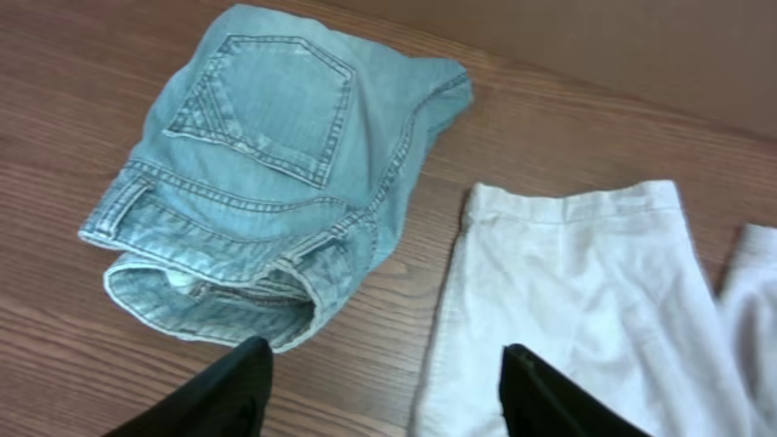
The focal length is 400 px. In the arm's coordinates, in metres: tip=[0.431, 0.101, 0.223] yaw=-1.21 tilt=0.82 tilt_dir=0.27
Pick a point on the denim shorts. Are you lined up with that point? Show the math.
Denim shorts: pixel (249, 211)
Going straight down, the gripper lands at: (359, 365)
Error right in the picture ≈ -0.088 m
Error up in the picture ≈ 0.109 m
Picture right, in the arm's axes = (cos(yaw), sin(yaw)) = (cos(-1.21), sin(-1.21)) = (0.353, -0.936)
Picture up, in the arm's axes = (-sin(yaw), cos(yaw)) = (0.936, 0.353)
Move = error right · picture right + error up · picture up = -0.088 · (0.353, -0.936) + 0.109 · (0.936, 0.353) = (0.071, 0.121) m
Goal = tip + move = (0.431, 0.101) + (0.071, 0.121) = (0.502, 0.222) m
Distance to move = √(0.071² + 0.121²) = 0.140 m
Lined up (within 0.02 m)? 0.140 ≥ 0.02, so no
